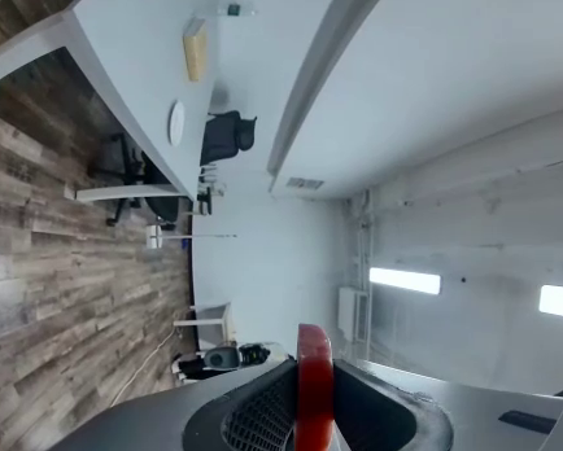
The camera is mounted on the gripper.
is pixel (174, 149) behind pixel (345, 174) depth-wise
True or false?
False

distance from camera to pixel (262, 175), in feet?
10.5 ft

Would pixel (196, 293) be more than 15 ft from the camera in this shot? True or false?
False

